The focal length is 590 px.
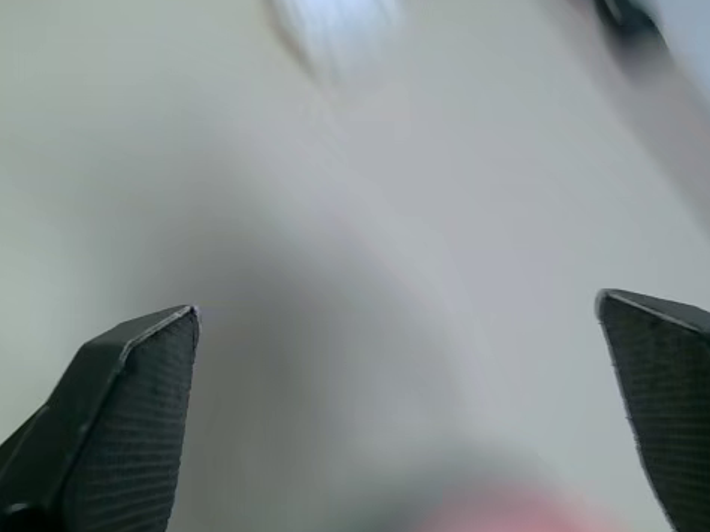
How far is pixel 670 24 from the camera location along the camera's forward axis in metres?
0.473

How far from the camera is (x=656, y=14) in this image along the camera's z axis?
0.471 metres

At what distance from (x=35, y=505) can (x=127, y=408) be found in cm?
1.5

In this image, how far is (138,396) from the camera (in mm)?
72

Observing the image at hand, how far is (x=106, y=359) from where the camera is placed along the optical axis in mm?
70

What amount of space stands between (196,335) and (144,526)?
0.118 ft

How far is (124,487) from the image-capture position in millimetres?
68

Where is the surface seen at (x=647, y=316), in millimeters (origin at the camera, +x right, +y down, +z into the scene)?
(42, 7, 85)

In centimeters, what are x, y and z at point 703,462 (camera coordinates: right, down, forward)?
(4.4, 2.5, 7.4)

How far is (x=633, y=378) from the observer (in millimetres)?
91

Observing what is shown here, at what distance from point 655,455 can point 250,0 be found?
0.828ft

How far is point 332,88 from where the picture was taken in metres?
0.277

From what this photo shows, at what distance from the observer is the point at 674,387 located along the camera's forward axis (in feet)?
0.259

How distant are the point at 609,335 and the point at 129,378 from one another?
0.076m

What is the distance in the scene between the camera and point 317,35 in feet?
0.929

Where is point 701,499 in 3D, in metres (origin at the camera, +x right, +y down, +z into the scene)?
(0.044, 0.030, 0.074)
